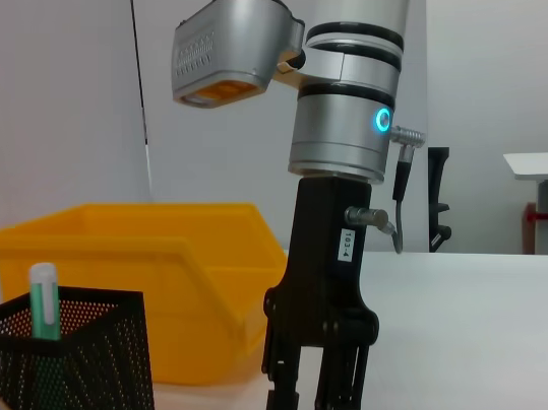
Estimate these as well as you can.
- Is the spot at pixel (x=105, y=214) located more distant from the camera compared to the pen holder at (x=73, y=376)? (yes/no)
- Yes.
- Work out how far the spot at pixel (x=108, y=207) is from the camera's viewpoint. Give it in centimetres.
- It's 60.3 cm away.
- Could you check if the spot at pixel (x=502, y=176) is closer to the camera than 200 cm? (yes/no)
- No.
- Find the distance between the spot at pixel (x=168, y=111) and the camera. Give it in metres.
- It's 0.897 m away.
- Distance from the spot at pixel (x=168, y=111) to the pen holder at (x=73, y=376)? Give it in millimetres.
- Looks like 640 mm.
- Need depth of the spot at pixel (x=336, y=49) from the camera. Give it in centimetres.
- 32.2 cm.
